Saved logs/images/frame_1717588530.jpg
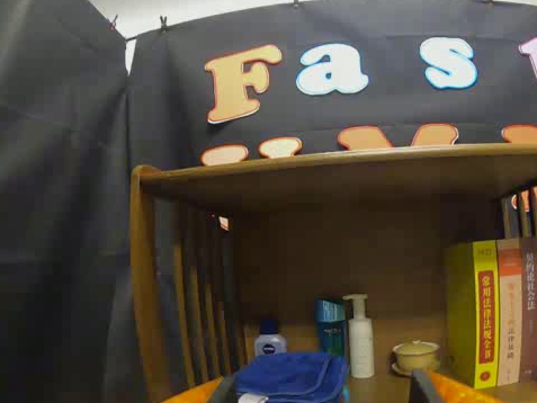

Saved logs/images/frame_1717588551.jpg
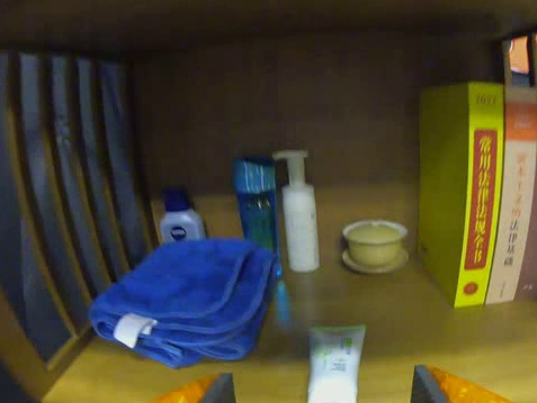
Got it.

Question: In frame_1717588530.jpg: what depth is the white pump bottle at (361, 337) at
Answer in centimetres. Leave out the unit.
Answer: 61.4

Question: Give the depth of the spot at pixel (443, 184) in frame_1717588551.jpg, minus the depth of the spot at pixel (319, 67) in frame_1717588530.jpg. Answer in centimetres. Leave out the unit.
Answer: -77.3

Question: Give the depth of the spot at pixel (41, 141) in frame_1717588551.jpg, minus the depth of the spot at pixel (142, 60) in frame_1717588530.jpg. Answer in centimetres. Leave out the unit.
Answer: -99.2

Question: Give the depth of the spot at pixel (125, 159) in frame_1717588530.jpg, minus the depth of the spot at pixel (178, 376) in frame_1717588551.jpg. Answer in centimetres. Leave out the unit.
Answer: 87.5

